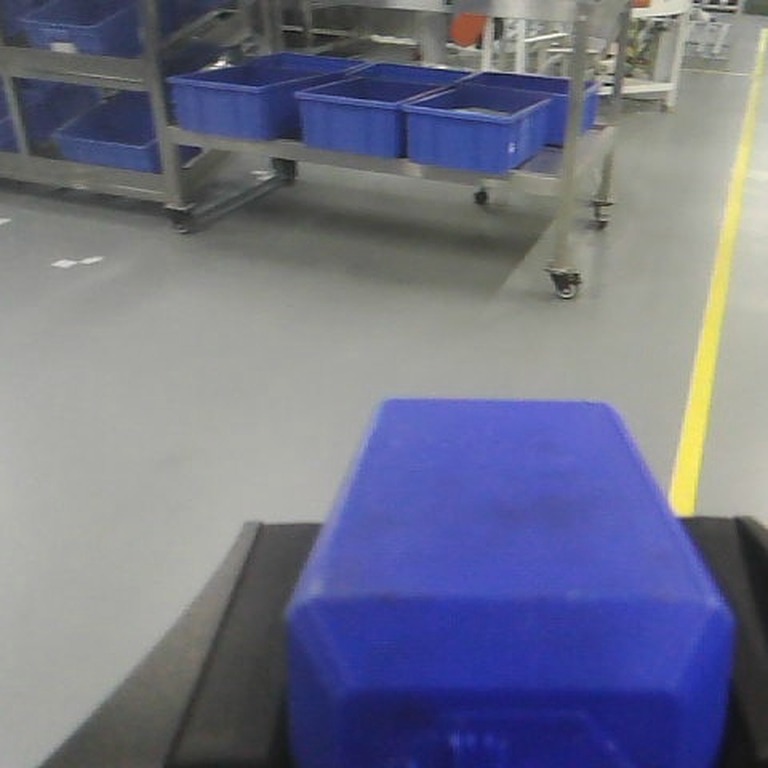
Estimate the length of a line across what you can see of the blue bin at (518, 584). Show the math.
True size ≈ 4.0 cm
Opposite edges: (298, 584), (714, 584)
Size in the image = 714 − 298 = 416 px
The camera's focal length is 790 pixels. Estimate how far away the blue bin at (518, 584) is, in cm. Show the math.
Distance = focal length × true size ÷ size in the image = 790 × 4.0 ÷ 416 = 7.6 cm
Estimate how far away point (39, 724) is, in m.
1.17
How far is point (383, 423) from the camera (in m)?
0.11
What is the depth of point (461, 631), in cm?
7.2
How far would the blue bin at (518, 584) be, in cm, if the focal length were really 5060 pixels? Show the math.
Distance = focal length × true size ÷ size in the image = 5060 × 4.0 ÷ 416 = 48.7 cm
